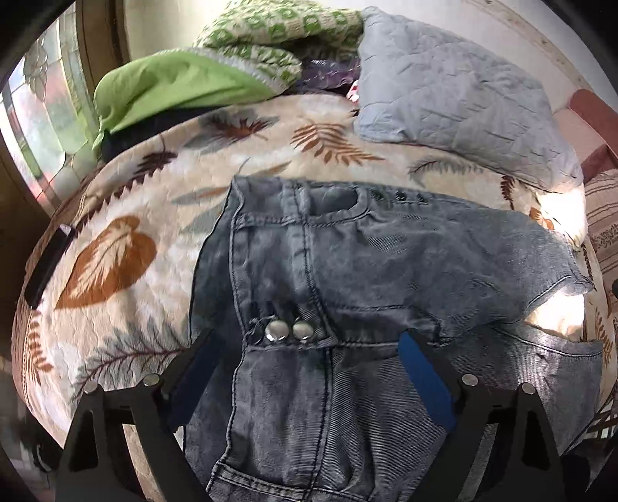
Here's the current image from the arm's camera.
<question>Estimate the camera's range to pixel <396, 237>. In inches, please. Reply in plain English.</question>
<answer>Estimated at 7.3 in.</answer>
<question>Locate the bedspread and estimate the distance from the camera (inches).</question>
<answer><127, 216>, 8.7 in</answer>
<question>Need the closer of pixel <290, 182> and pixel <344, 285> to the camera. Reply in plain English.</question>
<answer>Pixel <344, 285> is closer to the camera.</answer>
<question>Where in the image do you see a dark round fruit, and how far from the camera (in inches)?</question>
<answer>I don't see the dark round fruit anywhere in the frame.</answer>
